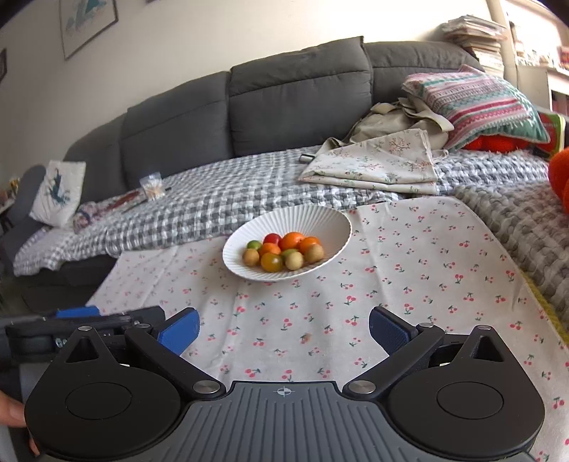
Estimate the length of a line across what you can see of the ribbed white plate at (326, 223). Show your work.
Actual span: about 21.2 cm
Opposite edges: (226, 265), (348, 220)
Apparent span = sqrt((348 - 226)^2 + (265 - 220)^2) = 130 px
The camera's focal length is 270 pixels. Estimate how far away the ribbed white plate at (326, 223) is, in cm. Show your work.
Depth = focal length * actual span / apparent span = 270 * 21.2 / 130 = 44.0 cm
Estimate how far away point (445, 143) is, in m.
0.56
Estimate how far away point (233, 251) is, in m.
0.45
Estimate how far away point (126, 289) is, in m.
0.48
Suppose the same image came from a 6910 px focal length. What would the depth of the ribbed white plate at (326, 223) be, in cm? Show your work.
Depth = focal length * actual span / apparent span = 6910 * 21.2 / 130 = 1126.9 cm
